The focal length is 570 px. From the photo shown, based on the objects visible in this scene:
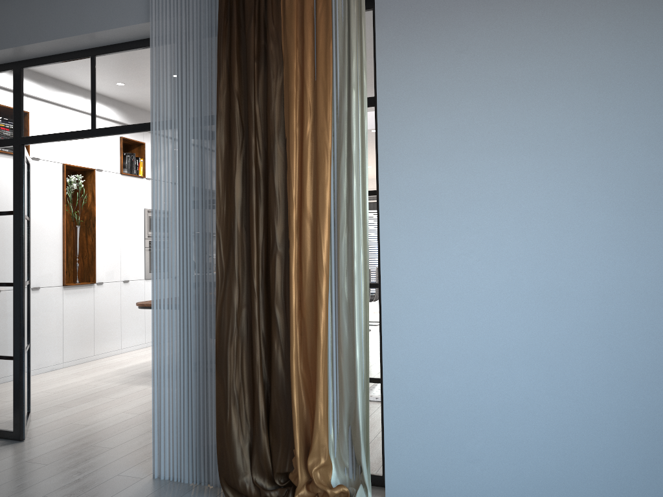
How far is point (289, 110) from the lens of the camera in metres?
3.01

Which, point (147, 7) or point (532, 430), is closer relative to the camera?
point (532, 430)

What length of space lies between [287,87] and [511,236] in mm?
1397

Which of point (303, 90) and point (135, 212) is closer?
point (303, 90)

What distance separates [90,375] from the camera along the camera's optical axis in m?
6.25

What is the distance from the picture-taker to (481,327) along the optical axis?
2.76 m

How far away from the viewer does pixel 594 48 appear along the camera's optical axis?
262 centimetres

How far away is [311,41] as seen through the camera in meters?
3.03

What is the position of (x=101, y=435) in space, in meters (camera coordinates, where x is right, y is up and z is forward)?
(-1.66, -1.45, 4.14)

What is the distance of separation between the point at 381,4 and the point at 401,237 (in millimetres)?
1217

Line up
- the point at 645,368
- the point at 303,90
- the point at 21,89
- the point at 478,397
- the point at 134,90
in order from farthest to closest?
the point at 21,89 → the point at 134,90 → the point at 303,90 → the point at 478,397 → the point at 645,368

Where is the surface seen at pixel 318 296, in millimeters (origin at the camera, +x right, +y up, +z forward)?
(-67, -316, 2896)

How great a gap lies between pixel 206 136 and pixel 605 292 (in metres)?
2.23

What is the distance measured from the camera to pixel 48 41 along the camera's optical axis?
12.3 feet

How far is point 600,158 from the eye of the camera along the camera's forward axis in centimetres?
260

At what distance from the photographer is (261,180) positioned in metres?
3.10

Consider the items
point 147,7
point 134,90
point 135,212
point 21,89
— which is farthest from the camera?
point 135,212

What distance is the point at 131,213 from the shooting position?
7.86 meters

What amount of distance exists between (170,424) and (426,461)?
4.80 feet

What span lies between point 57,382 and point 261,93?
435 centimetres

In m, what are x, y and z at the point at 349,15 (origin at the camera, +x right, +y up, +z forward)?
(0.09, 1.13, 2.99)

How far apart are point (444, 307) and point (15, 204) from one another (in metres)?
3.14

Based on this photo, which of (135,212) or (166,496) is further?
(135,212)
